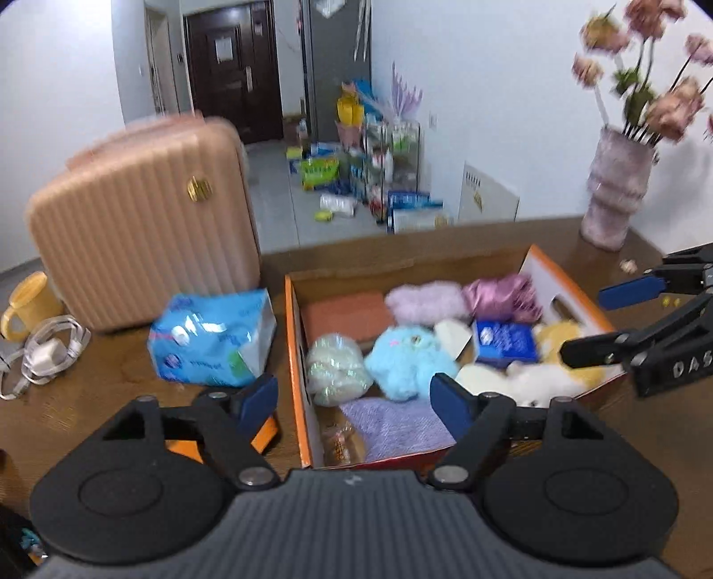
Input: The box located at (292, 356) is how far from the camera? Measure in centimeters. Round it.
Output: 28 centimeters.
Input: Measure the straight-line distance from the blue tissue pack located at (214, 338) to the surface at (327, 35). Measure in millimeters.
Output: 2815 millimeters.
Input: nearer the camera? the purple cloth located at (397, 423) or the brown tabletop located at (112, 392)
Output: The purple cloth.
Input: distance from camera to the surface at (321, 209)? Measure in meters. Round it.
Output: 2.33 meters.
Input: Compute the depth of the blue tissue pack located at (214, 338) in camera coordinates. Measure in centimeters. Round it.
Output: 32 centimeters.
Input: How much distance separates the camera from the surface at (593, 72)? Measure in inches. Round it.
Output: 14 inches.
